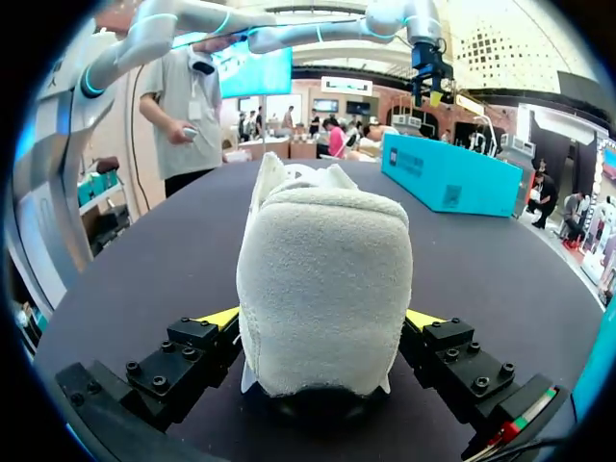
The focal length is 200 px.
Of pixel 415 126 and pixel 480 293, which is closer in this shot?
pixel 480 293

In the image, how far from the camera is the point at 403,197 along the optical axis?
1.403ft

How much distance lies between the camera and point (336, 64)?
4407 millimetres

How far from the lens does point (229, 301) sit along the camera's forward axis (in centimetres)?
16.5

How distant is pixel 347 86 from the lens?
4.799 meters

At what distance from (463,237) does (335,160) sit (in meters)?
0.690

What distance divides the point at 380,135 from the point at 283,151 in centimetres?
133.8

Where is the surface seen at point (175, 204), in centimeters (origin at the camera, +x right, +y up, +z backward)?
(-34.4, 7.6, -38.5)

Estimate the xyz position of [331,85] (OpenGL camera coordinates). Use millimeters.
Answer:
(301, 4484, -4781)

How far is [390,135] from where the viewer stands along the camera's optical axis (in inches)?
21.91

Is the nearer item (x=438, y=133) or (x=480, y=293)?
(x=480, y=293)

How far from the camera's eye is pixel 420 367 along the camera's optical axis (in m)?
0.066

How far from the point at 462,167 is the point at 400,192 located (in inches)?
6.87

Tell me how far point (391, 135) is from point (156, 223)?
26.12 inches

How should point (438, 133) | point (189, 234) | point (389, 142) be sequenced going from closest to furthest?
point (189, 234)
point (389, 142)
point (438, 133)

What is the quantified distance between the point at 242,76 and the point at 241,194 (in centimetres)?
124.7

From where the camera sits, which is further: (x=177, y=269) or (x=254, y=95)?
(x=254, y=95)

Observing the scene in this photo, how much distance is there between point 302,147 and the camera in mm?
2798

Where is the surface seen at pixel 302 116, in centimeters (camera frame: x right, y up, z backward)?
(-53.0, 339.8, -502.8)

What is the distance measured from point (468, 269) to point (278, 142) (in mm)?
2615

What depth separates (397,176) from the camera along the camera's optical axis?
21.13 inches

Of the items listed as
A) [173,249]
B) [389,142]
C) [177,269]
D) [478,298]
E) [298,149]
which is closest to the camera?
[478,298]

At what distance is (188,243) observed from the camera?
246 mm
